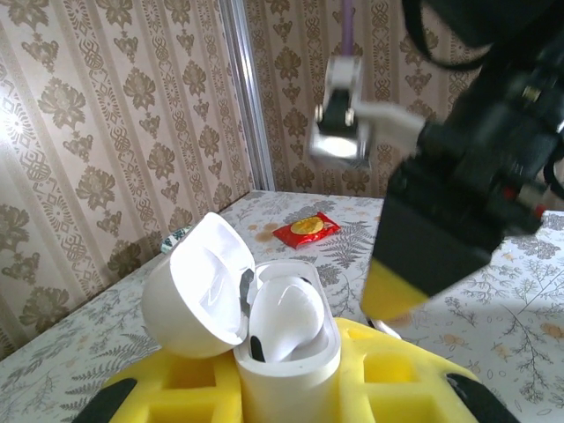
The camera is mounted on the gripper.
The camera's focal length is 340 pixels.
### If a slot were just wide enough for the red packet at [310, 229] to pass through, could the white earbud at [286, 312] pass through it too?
Yes

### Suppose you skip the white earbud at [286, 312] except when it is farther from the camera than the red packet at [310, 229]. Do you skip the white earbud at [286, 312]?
Yes

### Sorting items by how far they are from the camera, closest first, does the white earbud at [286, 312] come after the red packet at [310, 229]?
No

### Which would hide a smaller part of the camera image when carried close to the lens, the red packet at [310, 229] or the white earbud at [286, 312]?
The white earbud

